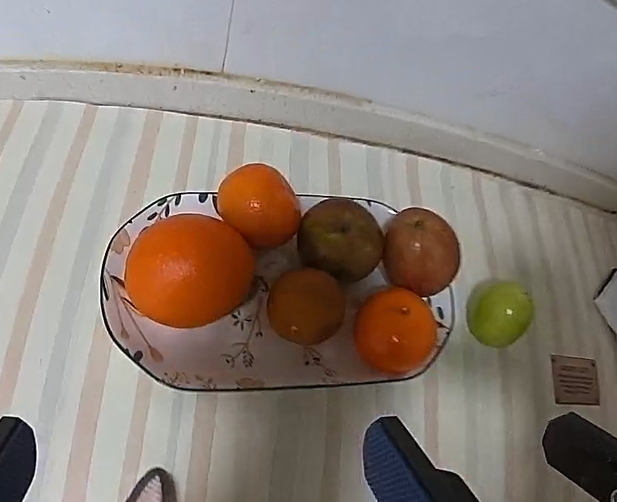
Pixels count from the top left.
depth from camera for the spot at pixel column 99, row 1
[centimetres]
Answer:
34.2 centimetres
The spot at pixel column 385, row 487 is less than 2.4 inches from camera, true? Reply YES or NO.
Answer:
NO
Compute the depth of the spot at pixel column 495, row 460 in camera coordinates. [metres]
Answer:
0.365 metres
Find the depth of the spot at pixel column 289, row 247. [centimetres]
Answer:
38.4 centimetres
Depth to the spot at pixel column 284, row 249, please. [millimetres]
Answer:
382 millimetres
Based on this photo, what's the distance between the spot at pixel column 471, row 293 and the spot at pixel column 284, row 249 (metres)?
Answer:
0.186 metres
